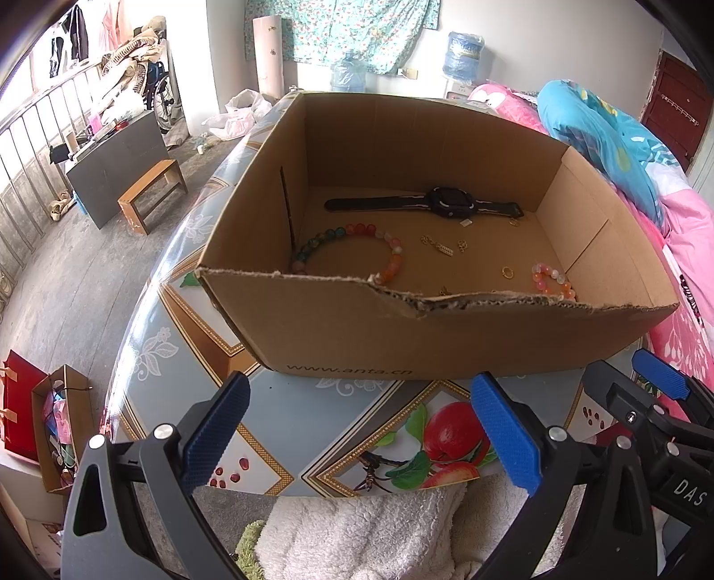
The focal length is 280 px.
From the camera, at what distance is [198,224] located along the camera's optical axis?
24.5cm

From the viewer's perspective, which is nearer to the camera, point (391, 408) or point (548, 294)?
point (391, 408)

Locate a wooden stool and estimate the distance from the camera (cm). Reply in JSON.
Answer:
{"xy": [149, 179], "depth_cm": 79.4}

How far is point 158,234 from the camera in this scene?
0.874 meters

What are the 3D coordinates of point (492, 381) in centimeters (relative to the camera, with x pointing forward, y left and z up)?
(9.3, -5.2, -3.1)

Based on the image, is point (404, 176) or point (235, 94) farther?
point (235, 94)

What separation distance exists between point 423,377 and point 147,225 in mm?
1255

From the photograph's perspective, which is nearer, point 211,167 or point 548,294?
point 548,294

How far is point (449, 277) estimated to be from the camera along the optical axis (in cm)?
22.4

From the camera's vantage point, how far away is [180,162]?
1.177 meters

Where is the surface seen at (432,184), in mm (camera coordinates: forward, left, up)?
(276, -83, 128)

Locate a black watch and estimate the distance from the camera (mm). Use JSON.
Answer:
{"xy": [446, 204], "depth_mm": 257}

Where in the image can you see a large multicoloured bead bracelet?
[353, 250]

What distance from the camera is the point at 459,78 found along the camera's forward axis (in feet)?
4.305

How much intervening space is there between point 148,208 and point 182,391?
44.65 inches

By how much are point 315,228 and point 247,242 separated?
13.1cm

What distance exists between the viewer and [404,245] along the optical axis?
24.0cm

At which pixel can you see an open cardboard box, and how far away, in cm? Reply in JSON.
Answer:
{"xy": [446, 339], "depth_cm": 11.3}

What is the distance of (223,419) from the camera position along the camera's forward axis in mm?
78

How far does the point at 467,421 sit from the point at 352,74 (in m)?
2.016

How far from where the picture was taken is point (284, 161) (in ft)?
0.557

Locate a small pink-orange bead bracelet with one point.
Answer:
(551, 281)

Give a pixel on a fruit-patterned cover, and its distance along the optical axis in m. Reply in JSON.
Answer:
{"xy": [286, 402], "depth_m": 0.165}
